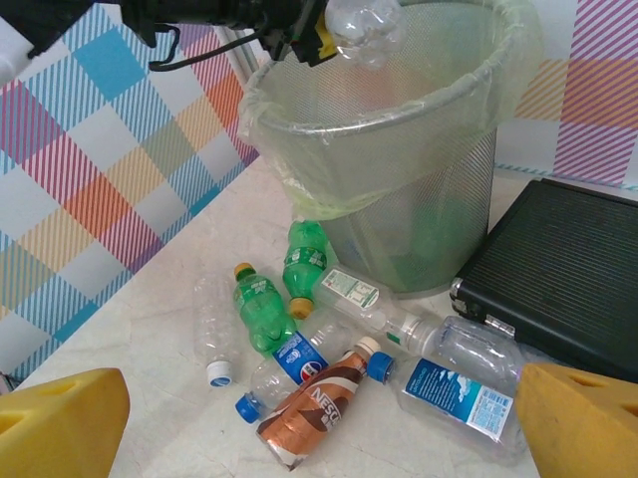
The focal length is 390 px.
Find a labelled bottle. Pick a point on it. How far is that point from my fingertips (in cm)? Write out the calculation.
Where the fingertips would meet: at (320, 387), depth ≈ 9.3 cm
Labelled bottle: at (322, 341), depth ≈ 45.9 cm
Ahead = object depth - fingertip depth = 45.9 - 9.3 = 36.6 cm
Right of the fingertips ≈ 0.8 cm
Down from the fingertips ≈ 8.3 cm
Total distance = √(ahead² + right² + down²) = √(36.6² + 0.8² + 8.3²) = 37.5 cm
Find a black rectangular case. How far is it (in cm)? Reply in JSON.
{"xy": [550, 279], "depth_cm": 40.3}
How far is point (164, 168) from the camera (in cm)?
78.7
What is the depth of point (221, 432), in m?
0.474
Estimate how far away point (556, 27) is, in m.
0.461
